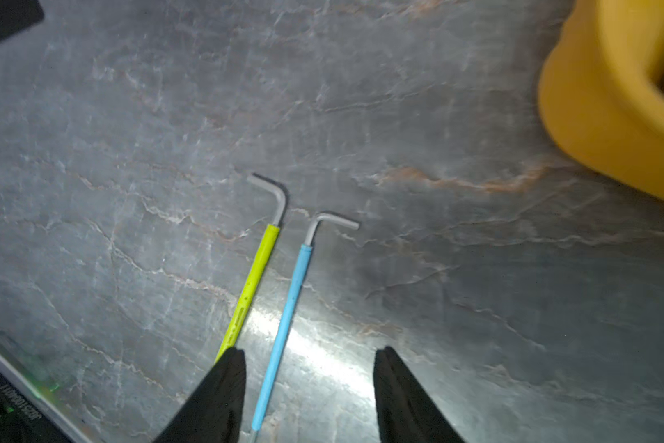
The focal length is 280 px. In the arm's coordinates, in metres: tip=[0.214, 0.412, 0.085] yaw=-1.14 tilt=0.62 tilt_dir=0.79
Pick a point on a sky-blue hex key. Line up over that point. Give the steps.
Sky-blue hex key: at (286, 310)
Spot straight below the gripper: (335, 315)
Error right in the image ≈ -0.030 m
Error up in the image ≈ 0.003 m
Image right, in the arm's axes = (cos(yaw), sin(yaw)) = (cos(-1.14), sin(-1.14)) = (0.418, -0.909)
Image up, in the arm's axes = (-sin(yaw), cos(yaw)) = (0.909, 0.418)
Move = error right × image right + error up × image up = -0.030 × (0.418, -0.909) + 0.003 × (0.909, 0.418) = (-0.010, 0.029) m
Goal = tip + move = (0.214, 0.412) + (-0.010, 0.029) = (0.204, 0.441) m
Length of the move = √((-0.010)² + 0.029²) = 0.031 m
Lined up before the move (within 0.02 m)? 0.031 ≥ 0.02, so no
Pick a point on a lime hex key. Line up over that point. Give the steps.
Lime hex key: at (252, 292)
Spot straight below the gripper: (335, 315)
Error right in the image ≈ -0.052 m
Error up in the image ≈ 0.011 m
Image right, in the arm's axes = (cos(yaw), sin(yaw)) = (cos(-1.14), sin(-1.14)) = (0.418, -0.909)
Image up, in the arm's axes = (-sin(yaw), cos(yaw)) = (0.909, 0.418)
Move = error right × image right + error up × image up = -0.052 × (0.418, -0.909) + 0.011 × (0.909, 0.418) = (-0.012, 0.052) m
Goal = tip + move = (0.214, 0.412) + (-0.012, 0.052) = (0.202, 0.464) m
Length of the move = √((-0.012)² + 0.052²) = 0.053 m
Lined up before the move (within 0.02 m)? 0.053 ≥ 0.02, so no
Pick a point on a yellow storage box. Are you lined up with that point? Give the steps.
Yellow storage box: at (593, 108)
Spot straight below the gripper: (335, 315)
Error right in the image ≈ 0.101 m
Error up in the image ≈ 0.087 m
Image right, in the arm's axes = (cos(yaw), sin(yaw)) = (cos(-1.14), sin(-1.14)) = (0.418, -0.909)
Image up, in the arm's axes = (-sin(yaw), cos(yaw)) = (0.909, 0.418)
Move = error right × image right + error up × image up = 0.101 × (0.418, -0.909) + 0.087 × (0.909, 0.418) = (0.121, -0.055) m
Goal = tip + move = (0.214, 0.412) + (0.121, -0.055) = (0.335, 0.357) m
Length of the move = √(0.121² + (-0.055)²) = 0.133 m
Lined up (within 0.02 m)? 0.133 ≥ 0.02, so no
